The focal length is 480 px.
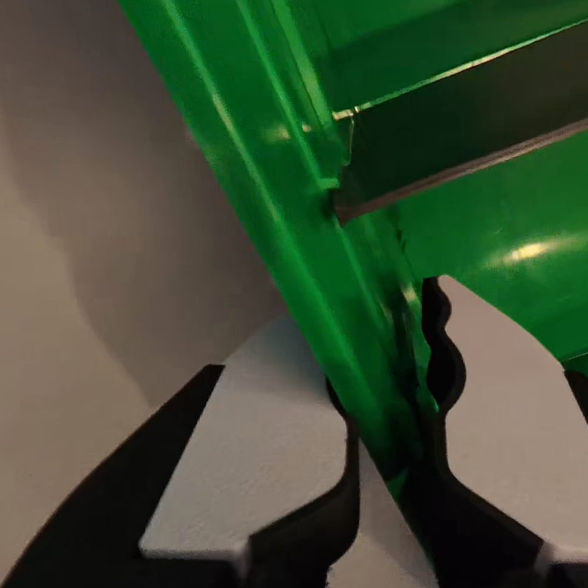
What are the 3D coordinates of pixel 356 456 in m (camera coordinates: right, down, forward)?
(0.011, 0.026, 0.074)

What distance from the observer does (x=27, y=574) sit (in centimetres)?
6.7

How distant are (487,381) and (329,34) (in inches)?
4.25

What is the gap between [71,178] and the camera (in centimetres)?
17.6

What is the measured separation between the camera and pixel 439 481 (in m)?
0.07

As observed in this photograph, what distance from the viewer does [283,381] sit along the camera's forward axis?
9.2 centimetres

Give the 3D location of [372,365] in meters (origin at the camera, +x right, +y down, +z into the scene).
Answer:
(0.017, 0.014, 0.094)

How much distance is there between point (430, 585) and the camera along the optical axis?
0.952 feet

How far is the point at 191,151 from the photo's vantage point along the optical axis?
167 mm

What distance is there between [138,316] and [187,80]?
147 millimetres

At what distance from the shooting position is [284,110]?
0.09 metres

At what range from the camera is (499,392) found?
0.08 m

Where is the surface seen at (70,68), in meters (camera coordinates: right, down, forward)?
(-0.060, -0.064, 0.159)

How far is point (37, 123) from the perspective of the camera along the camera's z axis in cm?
16.8
